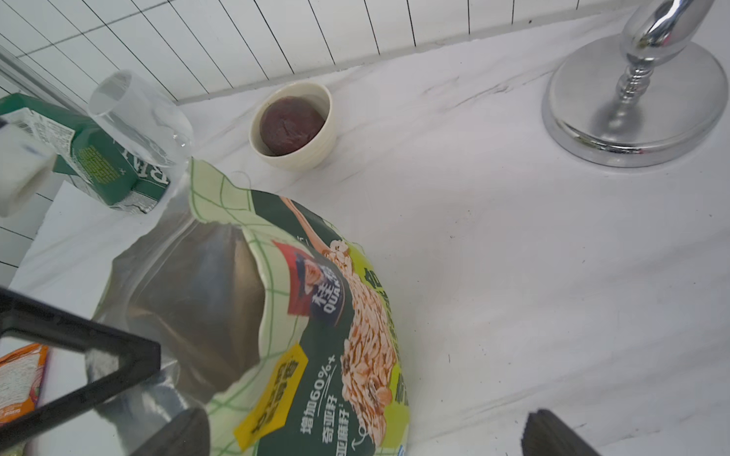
- the small white bowl seen at (292, 126) distance from lens: 394 mm
- lens-to-pouch seen at (317, 351) distance: 154 mm
- distance from the small white bowl seen at (292, 126) to the pouch seen at (317, 351): 298 mm
- farthest of point (119, 51) and point (660, 386): Point (119, 51)
- sensor-to-point (616, 162) distance: 317 mm
